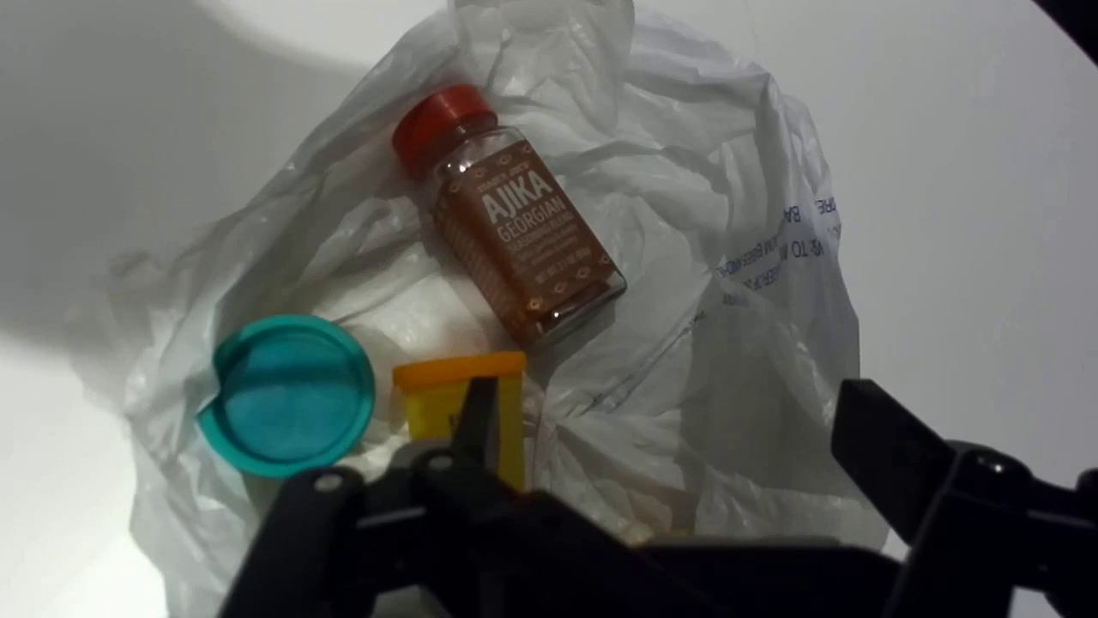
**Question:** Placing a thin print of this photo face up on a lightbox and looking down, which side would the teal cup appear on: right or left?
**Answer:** left

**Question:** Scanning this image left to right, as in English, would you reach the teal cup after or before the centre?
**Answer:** before

